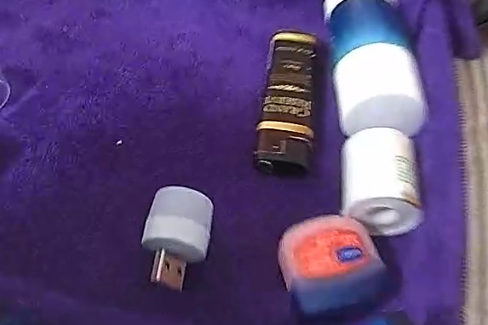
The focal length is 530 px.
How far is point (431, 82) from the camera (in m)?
0.198
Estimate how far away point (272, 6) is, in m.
0.259
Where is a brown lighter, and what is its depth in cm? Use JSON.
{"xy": [287, 113], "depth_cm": 21.7}
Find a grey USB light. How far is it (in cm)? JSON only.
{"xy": [177, 232], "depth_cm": 18.0}
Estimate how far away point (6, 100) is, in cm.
24.7
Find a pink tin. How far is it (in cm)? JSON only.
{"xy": [330, 266], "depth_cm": 16.8}
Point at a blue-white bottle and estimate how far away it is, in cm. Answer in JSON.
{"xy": [375, 62], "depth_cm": 19.7}
